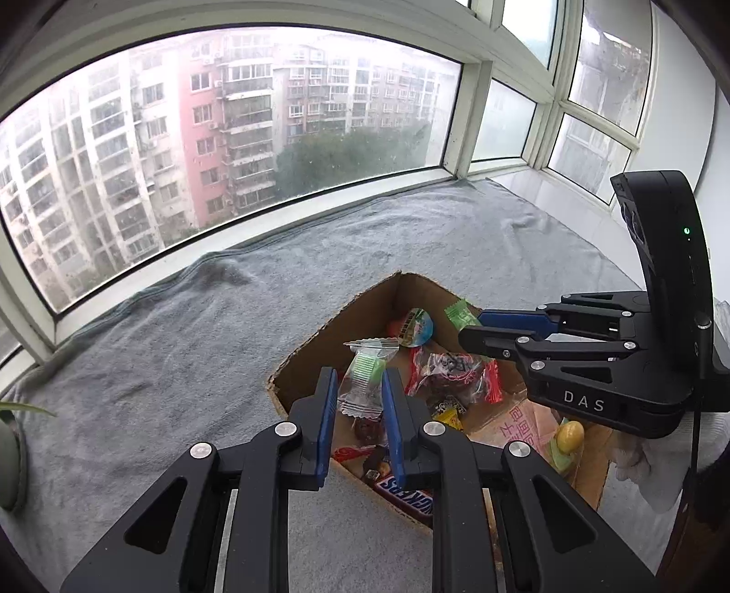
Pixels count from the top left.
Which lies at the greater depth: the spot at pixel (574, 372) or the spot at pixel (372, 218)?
spot at pixel (372, 218)

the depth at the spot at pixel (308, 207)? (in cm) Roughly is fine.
43

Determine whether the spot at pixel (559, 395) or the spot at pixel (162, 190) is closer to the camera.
spot at pixel (559, 395)

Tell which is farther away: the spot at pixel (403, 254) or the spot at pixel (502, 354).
spot at pixel (403, 254)

